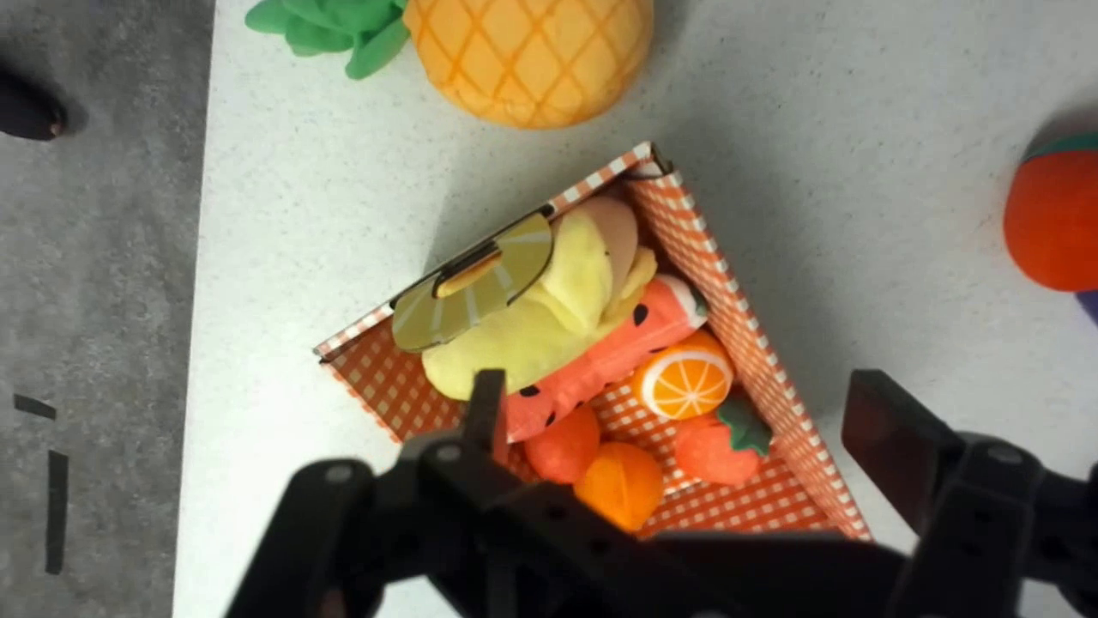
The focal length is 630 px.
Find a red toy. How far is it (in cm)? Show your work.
Pixel: (1060, 224)
Edge pixels: (1050, 148), (1050, 287)
Apparent span = 287 - 148 = 139 px
Physical span ≈ 6.6 cm
Distance = focal length × physical span / apparent span = 630 × 6.6 / 139 = 29.9 cm
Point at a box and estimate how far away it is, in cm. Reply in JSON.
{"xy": [777, 395], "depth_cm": 29.9}
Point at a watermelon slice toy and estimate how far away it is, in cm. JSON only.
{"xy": [592, 360], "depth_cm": 33.3}
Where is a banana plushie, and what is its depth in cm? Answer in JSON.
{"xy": [505, 347], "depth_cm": 28.0}
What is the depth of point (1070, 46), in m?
0.303
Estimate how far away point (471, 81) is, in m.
0.257
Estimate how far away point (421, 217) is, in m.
0.358
